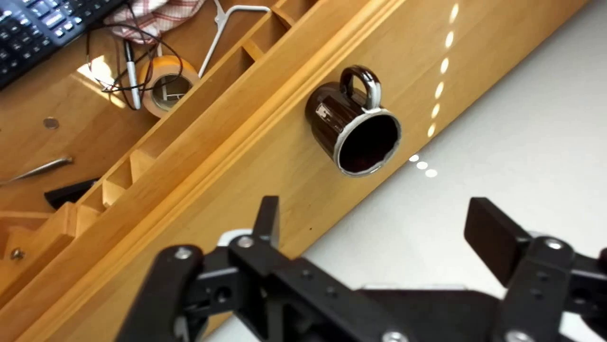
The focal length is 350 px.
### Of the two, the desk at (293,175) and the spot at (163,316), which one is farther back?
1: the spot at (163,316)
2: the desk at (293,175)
2

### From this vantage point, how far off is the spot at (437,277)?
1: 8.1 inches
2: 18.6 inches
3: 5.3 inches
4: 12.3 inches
2

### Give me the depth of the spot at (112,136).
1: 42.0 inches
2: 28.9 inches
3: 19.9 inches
2

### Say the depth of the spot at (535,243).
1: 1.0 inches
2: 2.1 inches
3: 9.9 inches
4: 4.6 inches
4

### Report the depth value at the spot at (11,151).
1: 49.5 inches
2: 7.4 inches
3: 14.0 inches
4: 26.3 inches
4

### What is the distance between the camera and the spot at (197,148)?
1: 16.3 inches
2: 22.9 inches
1

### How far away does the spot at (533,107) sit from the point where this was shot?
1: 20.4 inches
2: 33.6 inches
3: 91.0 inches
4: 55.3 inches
1

